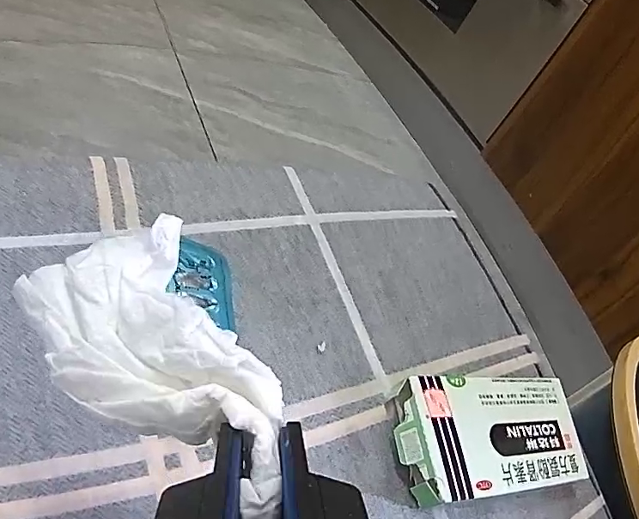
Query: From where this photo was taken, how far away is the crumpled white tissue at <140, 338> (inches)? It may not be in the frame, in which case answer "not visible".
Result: 4.7
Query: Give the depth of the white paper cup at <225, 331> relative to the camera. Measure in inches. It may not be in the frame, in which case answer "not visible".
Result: not visible
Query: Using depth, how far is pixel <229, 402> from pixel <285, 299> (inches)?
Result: 6.9
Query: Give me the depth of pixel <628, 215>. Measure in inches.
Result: 25.2
